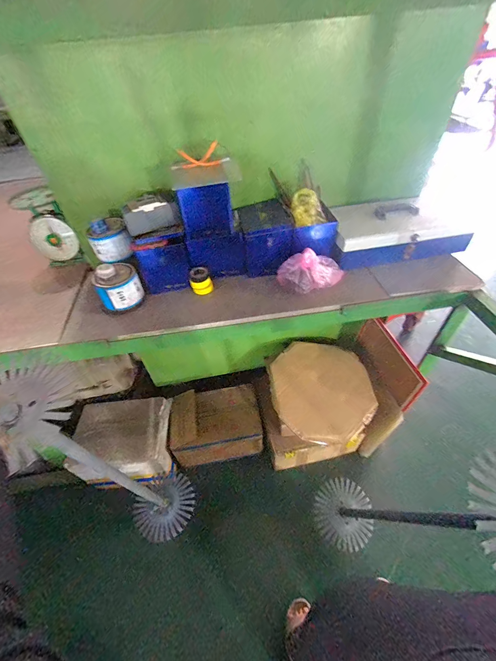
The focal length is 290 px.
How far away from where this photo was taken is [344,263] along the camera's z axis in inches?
32.15

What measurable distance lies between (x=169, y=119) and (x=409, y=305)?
776mm

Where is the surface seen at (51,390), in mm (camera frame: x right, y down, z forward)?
(-744, 226, 1095)

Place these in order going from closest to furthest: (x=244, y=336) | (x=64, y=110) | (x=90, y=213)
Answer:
(x=64, y=110) < (x=90, y=213) < (x=244, y=336)

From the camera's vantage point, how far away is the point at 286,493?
1.04 metres

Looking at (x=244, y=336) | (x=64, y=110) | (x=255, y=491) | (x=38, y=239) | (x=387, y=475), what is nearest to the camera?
(x=64, y=110)

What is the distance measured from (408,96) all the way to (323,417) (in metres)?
1.01

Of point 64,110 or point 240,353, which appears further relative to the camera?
point 240,353

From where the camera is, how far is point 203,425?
4.510ft

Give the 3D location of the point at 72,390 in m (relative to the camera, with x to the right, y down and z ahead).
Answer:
(-0.704, 0.240, 1.156)

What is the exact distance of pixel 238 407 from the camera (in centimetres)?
138.5

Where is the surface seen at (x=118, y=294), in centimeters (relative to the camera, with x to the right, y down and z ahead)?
(-32.9, -9.2, 73.3)

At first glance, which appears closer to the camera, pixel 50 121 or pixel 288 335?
pixel 50 121

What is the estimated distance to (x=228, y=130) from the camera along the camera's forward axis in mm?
729

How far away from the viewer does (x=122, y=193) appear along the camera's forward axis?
801 millimetres

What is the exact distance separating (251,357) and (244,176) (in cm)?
78.0

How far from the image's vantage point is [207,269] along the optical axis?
31.51 inches

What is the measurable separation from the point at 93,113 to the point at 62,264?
0.47 metres

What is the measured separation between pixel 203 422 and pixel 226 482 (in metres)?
0.36

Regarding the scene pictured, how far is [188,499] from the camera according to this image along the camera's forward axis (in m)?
1.02

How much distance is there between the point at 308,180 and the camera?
82.6 centimetres

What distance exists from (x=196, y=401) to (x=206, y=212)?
93.8cm
